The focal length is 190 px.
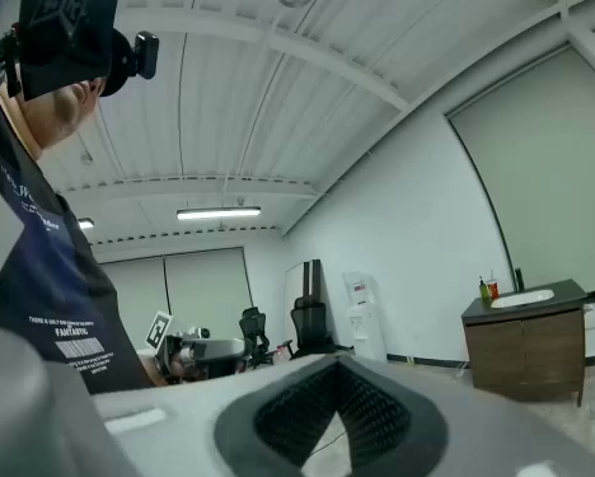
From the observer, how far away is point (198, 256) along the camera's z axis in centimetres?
414.6

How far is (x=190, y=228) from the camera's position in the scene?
393.1cm

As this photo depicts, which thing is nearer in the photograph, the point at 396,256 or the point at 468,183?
the point at 468,183

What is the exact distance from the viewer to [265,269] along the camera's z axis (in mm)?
4493

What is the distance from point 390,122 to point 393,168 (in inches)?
20.42

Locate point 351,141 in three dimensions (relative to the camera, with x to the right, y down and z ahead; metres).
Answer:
(0.666, -1.294, 2.353)

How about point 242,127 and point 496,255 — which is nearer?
point 496,255

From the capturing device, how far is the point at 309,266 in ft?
11.29

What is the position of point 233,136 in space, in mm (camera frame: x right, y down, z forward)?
(-721, -1104, 2011)

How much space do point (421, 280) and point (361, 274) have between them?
855mm

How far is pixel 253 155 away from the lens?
2362mm

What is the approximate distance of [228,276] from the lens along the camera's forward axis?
4232 millimetres

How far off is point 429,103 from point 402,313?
2.39m

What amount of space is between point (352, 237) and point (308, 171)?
1208mm

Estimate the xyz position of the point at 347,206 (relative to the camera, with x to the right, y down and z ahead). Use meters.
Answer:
(0.734, -0.485, 2.779)

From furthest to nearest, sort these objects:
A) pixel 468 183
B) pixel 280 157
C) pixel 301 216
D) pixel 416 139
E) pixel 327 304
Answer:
1. pixel 301 216
2. pixel 327 304
3. pixel 280 157
4. pixel 416 139
5. pixel 468 183

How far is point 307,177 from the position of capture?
9.972ft

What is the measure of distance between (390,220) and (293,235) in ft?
9.00

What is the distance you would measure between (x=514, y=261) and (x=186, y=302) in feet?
16.80

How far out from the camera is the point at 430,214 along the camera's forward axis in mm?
1616

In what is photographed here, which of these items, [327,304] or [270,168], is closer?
[270,168]

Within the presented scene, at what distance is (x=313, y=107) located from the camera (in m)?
1.81

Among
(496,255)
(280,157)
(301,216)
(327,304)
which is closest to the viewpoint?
(496,255)
